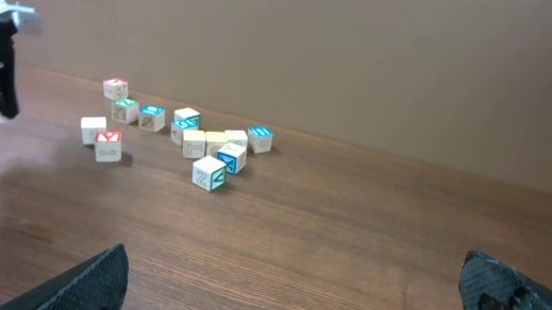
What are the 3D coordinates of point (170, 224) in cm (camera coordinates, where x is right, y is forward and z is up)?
(-11.2, 37.8, -7.4)

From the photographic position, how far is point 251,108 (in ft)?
2.153

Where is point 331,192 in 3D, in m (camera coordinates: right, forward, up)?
(0.077, 0.479, -0.052)

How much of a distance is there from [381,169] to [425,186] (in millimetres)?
74

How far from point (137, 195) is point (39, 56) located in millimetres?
516

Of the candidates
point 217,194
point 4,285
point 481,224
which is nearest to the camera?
point 4,285

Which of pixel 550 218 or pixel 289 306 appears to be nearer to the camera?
pixel 289 306

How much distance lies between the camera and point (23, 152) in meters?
0.454

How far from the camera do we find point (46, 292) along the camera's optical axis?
2.77 inches

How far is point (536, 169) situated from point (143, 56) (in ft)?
2.442

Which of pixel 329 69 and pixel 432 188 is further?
pixel 329 69

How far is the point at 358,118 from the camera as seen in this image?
2.007 ft

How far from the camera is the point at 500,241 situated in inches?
17.16

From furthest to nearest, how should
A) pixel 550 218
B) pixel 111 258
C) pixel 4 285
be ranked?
pixel 550 218 → pixel 4 285 → pixel 111 258

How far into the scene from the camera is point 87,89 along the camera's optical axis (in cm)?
66.7

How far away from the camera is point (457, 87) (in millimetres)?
547

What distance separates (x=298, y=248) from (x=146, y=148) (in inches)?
10.79

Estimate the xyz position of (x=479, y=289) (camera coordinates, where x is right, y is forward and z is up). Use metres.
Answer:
(0.051, 0.085, -0.034)

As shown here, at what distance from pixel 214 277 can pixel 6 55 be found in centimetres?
31.1

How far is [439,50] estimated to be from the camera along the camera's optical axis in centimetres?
52.9

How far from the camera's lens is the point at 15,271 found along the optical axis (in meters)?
0.302

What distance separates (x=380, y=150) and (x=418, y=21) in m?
0.230

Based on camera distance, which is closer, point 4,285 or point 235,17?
point 4,285
